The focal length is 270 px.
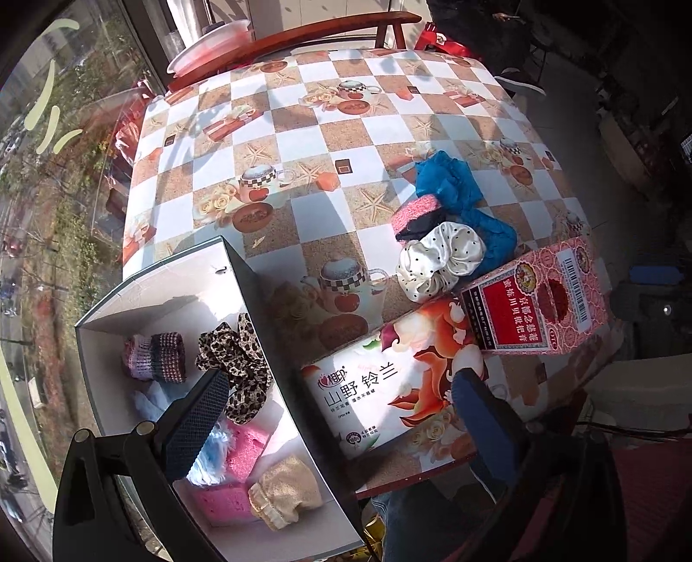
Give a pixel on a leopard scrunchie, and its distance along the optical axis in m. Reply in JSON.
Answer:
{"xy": [238, 367], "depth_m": 0.228}

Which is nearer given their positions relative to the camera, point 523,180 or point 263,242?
point 263,242

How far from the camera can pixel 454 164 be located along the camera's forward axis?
0.29 metres

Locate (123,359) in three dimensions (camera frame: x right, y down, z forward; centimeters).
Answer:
(-21.9, 6.5, 19.8)

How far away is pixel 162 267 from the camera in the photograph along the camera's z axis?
7.71 inches

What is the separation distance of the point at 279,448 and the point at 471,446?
0.22 m

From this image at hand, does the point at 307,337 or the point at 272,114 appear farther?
the point at 272,114

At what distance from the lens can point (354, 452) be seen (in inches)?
7.78

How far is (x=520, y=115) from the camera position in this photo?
1.213 ft

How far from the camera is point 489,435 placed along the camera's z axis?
71 mm

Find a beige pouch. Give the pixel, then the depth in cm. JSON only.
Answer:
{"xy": [285, 488], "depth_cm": 20.4}

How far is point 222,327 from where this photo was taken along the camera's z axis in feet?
0.78

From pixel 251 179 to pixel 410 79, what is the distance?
36.3 cm

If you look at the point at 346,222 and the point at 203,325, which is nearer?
the point at 203,325

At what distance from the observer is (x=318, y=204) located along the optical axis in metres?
0.31

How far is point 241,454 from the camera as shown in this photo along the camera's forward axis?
22.6 cm

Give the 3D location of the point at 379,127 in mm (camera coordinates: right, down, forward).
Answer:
(61, -251, 338)

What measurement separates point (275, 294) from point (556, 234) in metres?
0.43

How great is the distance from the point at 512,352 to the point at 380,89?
45.0cm
